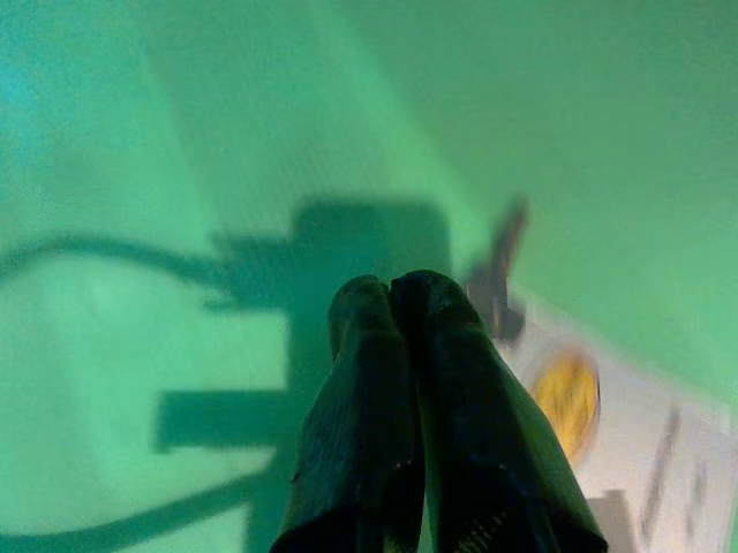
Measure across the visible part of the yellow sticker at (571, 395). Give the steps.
True size ~ 2.1 cm
Edges: (551, 359), (593, 434)
Size in the image = sqrt((593 - 551)**2 + (434 - 359)**2) = 86 px
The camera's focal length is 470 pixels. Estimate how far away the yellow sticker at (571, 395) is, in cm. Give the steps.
Distance = focal length * true size / size in the image = 470 * 2.1 / 86 = 11.5 cm
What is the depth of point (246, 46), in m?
0.145
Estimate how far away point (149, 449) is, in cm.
10.5
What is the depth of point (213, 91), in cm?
13.9
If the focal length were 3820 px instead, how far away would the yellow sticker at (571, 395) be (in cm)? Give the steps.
Distance = focal length * true size / size in the image = 3820 * 2.1 / 86 = 93.3 cm
